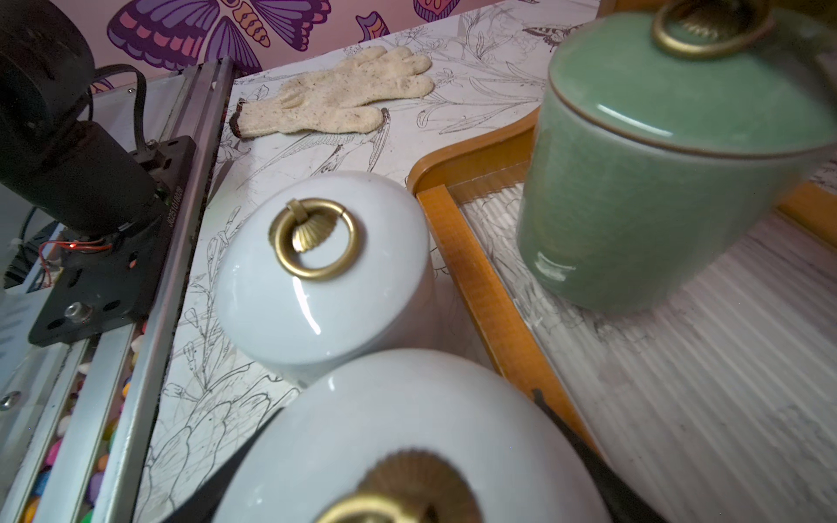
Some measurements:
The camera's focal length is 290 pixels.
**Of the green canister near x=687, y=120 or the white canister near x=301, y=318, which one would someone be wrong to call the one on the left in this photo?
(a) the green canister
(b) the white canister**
(a) the green canister

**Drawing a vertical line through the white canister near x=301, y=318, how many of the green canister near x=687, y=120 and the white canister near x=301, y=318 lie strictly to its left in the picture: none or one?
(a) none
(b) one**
(a) none

